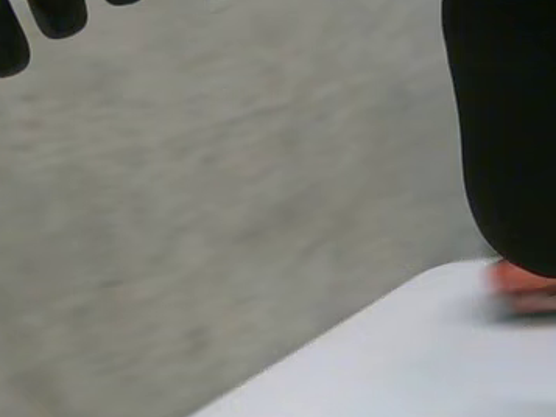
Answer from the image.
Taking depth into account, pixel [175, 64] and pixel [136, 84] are 6.3 centimetres apart.
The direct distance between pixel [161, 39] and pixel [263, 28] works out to 17.0 centimetres.
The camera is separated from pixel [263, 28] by 83.4 centimetres.
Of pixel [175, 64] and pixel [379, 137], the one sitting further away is pixel [379, 137].
